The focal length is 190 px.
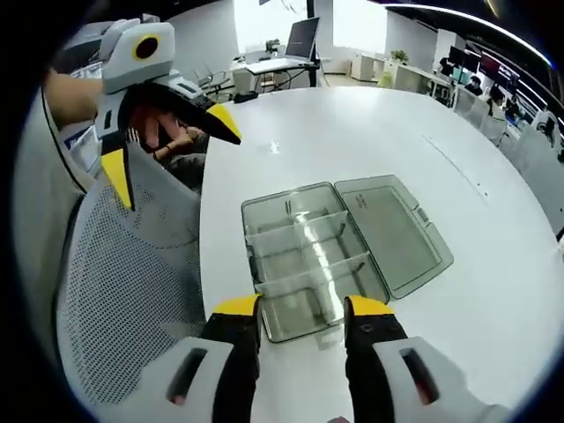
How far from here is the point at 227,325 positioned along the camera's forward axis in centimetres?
7.2

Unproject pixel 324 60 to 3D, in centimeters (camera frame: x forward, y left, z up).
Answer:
(167.2, -34.0, 187.4)

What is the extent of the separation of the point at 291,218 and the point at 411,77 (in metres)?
4.392

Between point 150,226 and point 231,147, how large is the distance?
0.259 m

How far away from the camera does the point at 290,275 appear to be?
0.689 ft

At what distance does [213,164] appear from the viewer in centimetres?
35.3

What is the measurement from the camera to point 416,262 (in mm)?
180

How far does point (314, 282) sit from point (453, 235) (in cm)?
24.3

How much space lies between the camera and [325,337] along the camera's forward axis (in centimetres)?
16.5

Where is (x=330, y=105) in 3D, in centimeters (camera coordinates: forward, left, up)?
(52.0, -11.0, 35.1)

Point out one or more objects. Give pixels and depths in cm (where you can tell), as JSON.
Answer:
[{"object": "box", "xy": [308, 260], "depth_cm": 22.1}, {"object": "mesh chair", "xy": [132, 273]}]

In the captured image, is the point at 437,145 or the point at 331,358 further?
the point at 437,145

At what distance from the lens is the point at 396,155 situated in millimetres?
346

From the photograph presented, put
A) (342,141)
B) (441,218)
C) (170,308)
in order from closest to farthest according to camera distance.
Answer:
(170,308) < (441,218) < (342,141)

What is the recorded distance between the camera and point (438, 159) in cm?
34.7

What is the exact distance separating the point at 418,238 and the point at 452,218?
4.94 inches

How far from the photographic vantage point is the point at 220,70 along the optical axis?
9.151 feet
